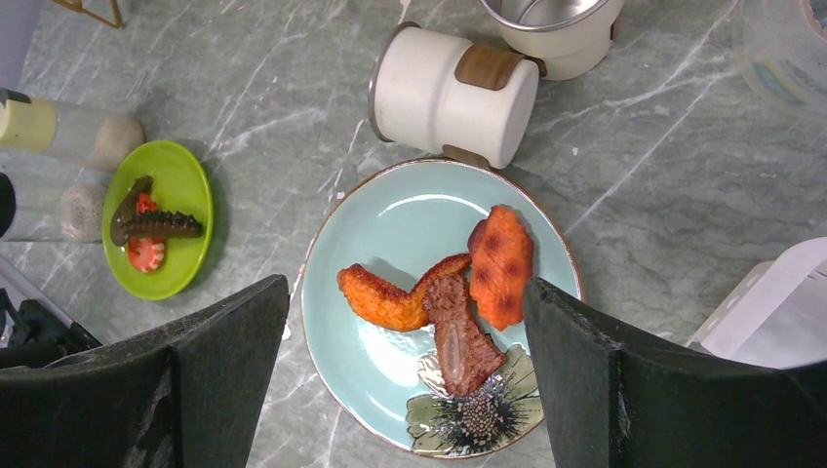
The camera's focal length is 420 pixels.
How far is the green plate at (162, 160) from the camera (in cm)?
40.2
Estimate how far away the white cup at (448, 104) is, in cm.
24.1
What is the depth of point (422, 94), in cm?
24.0
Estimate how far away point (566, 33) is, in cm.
21.2
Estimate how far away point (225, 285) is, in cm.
38.3
